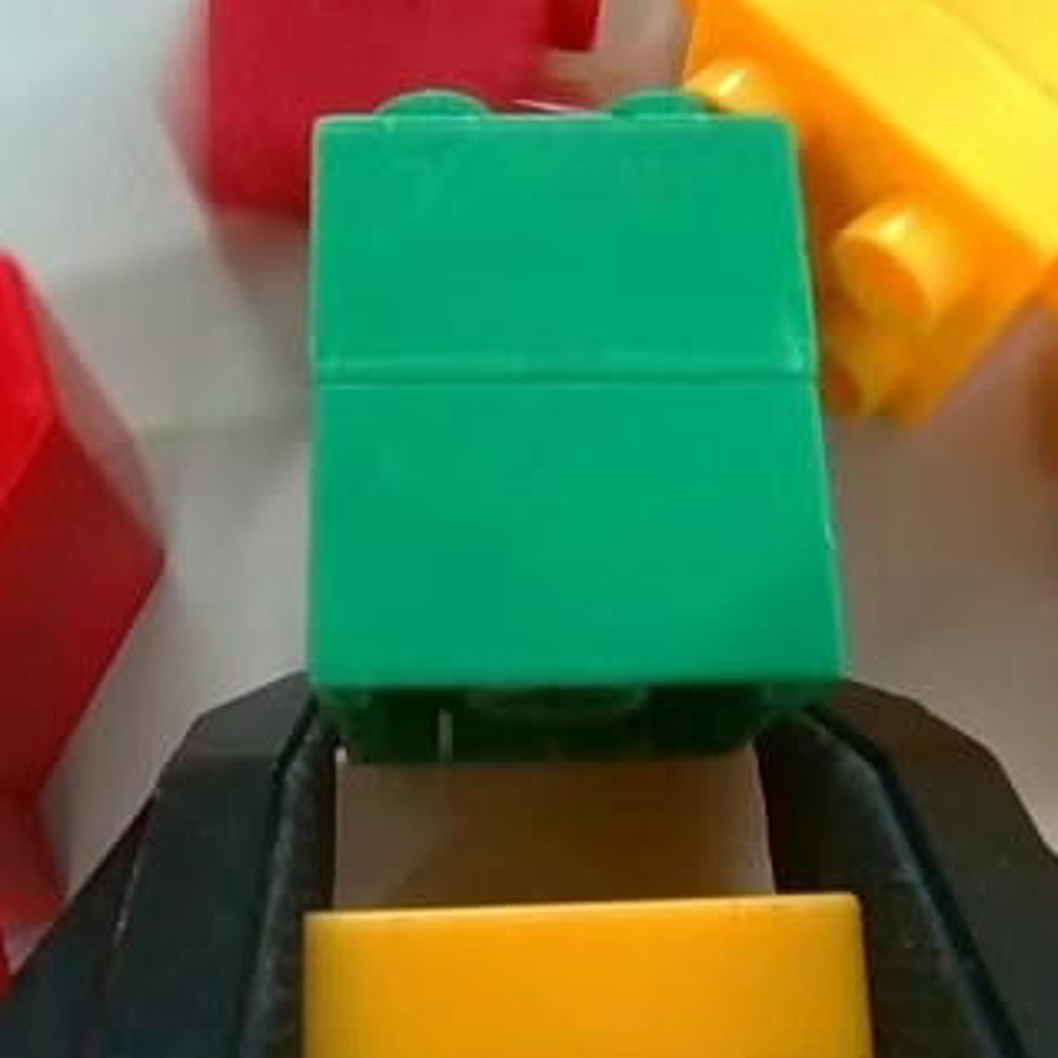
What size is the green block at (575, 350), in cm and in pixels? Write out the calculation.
Physical size ≈ 4.2 cm
Edge pixels: (575, 118), (575, 753)
Size in pixels = 753 - 118 = 635 px
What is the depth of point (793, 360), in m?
0.08
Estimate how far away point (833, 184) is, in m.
0.10
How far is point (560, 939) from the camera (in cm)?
7.3
